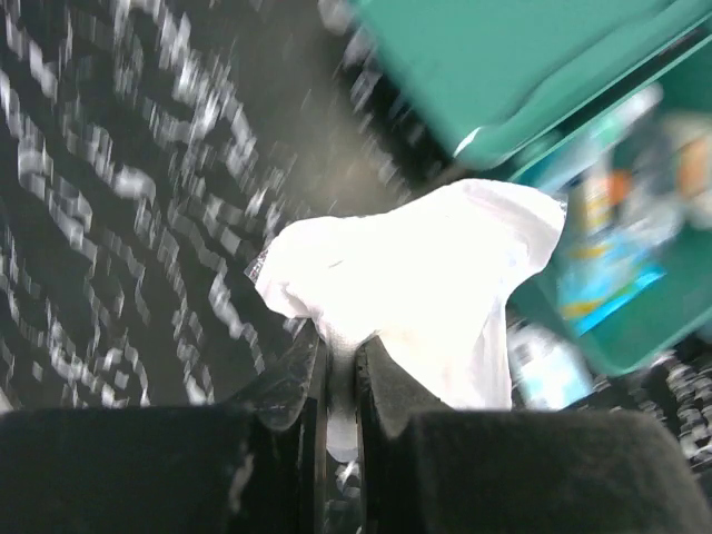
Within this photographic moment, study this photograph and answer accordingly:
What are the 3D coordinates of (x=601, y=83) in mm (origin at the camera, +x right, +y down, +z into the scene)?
(158, -116, 270)

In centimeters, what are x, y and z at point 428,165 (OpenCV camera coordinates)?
(7.1, -9.2, 38.1)

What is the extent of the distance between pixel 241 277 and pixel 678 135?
15.05 inches

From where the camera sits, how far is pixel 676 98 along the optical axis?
361 mm

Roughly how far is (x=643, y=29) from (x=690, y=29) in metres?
0.024

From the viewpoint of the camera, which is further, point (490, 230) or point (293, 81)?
point (293, 81)

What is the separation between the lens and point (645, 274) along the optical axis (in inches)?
13.52

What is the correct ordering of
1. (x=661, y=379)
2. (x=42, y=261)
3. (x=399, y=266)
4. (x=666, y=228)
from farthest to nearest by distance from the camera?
1. (x=661, y=379)
2. (x=42, y=261)
3. (x=666, y=228)
4. (x=399, y=266)

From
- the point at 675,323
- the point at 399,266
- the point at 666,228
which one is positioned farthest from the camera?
the point at 666,228

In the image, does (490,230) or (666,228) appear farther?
(666,228)

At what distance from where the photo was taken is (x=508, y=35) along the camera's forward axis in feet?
0.969

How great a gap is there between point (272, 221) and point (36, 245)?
0.641ft

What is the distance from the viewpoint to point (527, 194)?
13.8 centimetres

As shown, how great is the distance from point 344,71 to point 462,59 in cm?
11.0

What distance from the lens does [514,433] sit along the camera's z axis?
0.033 m

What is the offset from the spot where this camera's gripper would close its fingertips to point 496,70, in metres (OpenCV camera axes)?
(0.101, -0.152, 0.139)

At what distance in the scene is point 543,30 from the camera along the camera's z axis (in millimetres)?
291

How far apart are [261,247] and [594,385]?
1.140 feet

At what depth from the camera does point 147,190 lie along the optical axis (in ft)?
1.184

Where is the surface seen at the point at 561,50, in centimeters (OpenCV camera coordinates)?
(14.1, -14.5, 28.5)

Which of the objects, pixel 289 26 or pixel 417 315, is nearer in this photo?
pixel 417 315

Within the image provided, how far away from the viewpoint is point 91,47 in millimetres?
342

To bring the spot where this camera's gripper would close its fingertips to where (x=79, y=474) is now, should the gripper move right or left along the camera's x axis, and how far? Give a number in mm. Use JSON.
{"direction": "left", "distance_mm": 17}

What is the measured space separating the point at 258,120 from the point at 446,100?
0.161m

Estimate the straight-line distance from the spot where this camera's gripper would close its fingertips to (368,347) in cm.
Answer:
3.7

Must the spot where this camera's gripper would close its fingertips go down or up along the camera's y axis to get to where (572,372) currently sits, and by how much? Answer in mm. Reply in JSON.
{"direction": "down", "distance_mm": 79}

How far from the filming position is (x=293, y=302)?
0.441 feet
